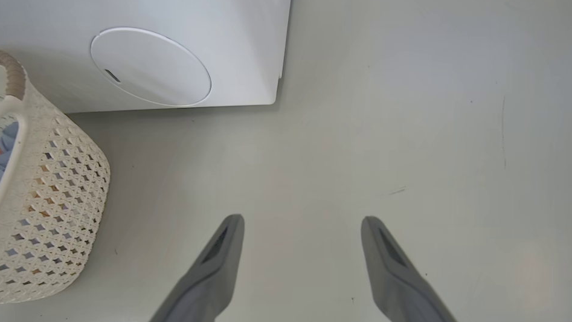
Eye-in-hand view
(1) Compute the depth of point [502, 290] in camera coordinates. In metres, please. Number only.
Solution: 0.228
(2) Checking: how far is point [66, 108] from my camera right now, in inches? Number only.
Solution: 13.8
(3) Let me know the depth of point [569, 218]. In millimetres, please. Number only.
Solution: 238
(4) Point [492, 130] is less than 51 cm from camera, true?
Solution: Yes.
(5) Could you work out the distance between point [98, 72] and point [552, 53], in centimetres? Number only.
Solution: 46.7
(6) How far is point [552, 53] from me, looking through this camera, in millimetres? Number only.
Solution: 306
